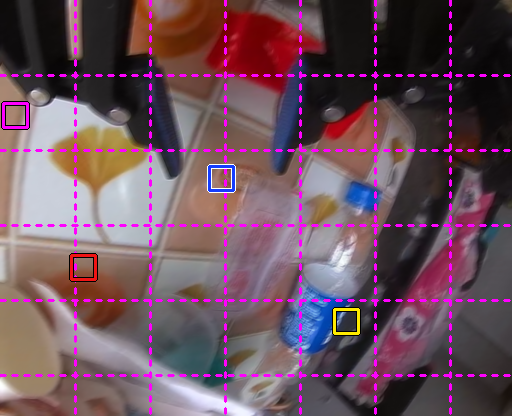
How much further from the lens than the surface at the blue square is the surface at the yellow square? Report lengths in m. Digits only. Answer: 1.781
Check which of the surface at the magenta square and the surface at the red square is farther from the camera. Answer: surface at the red square
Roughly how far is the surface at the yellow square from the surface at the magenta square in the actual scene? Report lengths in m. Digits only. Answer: 2.247
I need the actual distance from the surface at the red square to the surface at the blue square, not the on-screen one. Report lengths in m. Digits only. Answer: 0.107
